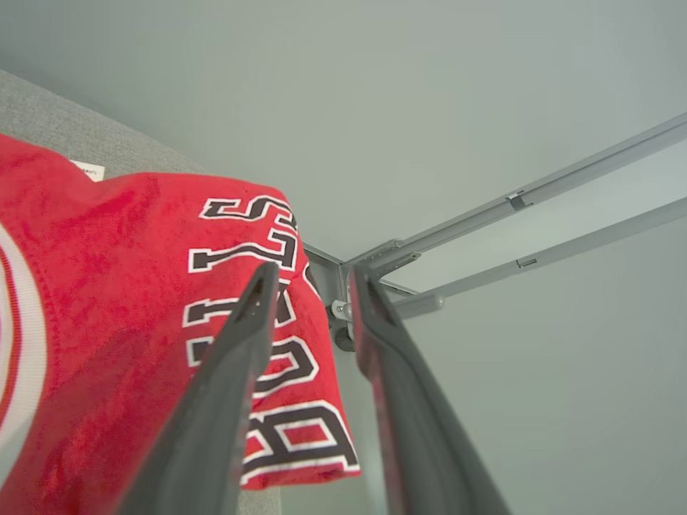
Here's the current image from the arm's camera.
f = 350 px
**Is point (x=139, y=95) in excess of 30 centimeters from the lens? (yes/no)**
yes

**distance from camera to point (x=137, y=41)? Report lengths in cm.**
38.3

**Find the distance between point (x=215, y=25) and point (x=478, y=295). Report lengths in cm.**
74.3

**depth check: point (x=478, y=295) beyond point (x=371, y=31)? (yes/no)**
yes

